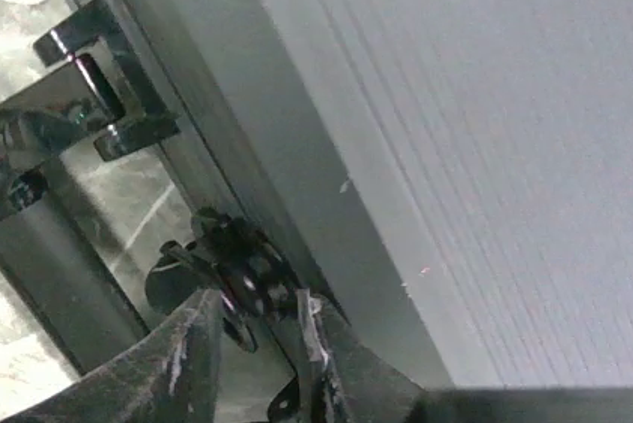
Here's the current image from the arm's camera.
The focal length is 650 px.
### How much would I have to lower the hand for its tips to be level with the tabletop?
77 mm

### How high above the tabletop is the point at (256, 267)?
65 mm

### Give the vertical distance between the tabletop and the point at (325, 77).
99 mm

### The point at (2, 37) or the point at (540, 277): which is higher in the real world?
the point at (540, 277)

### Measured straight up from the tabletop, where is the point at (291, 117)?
96 mm

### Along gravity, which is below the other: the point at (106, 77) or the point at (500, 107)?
the point at (106, 77)

